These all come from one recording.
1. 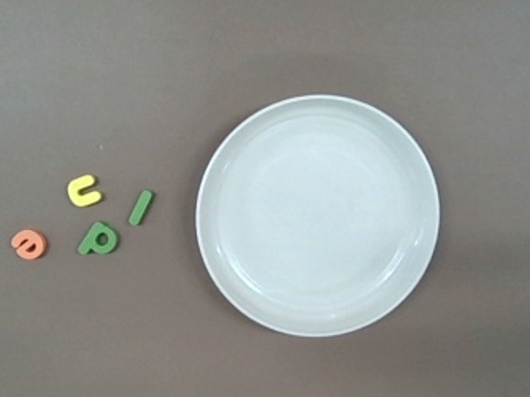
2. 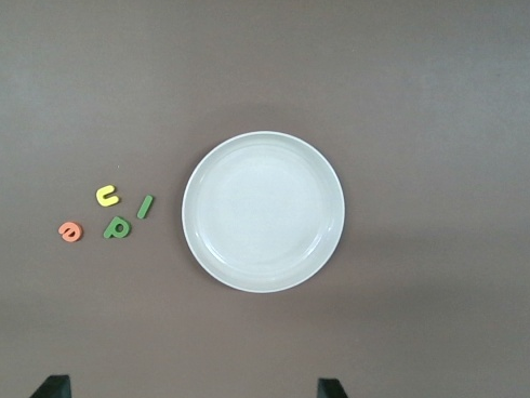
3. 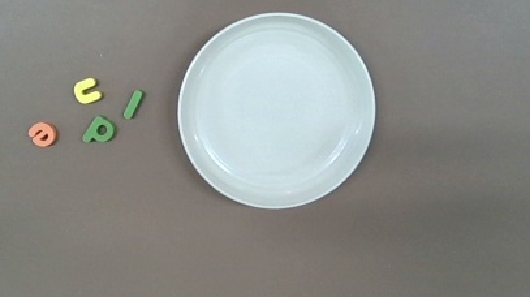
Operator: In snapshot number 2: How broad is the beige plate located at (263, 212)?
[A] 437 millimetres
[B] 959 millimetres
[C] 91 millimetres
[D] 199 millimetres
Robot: D
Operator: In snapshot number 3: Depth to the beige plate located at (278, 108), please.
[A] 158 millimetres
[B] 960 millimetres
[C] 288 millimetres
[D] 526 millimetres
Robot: D
